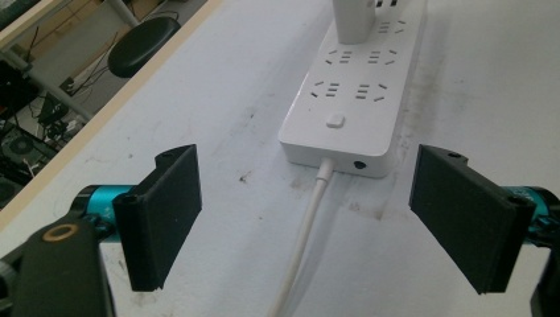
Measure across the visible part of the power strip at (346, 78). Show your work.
Real size ≈ 8.7 cm
Opposite edges: (309, 71), (405, 91)
Size in pixels = √((405 - 309)² + (91 - 71)²) = 98 px
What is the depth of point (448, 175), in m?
0.085
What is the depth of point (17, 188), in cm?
127.0
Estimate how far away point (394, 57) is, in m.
0.243
